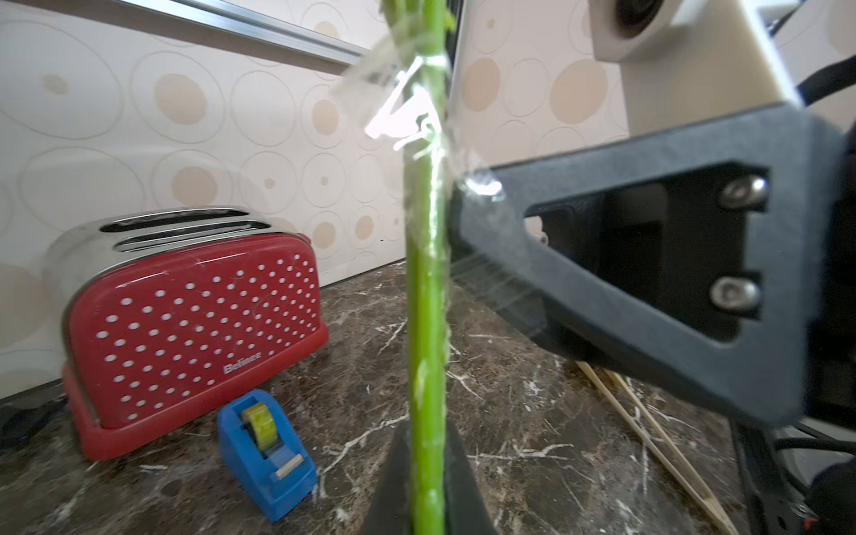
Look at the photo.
Query: Up or down in the image: which way must the blue tape dispenser move to reach the red polka-dot toaster?
Result: up
Query: To place the blue tape dispenser at the horizontal centre of the image, should we move it left or right?
Result: right
Query: camera fixed. does the red polka-dot toaster move left or right to get centred horizontally?
Result: right
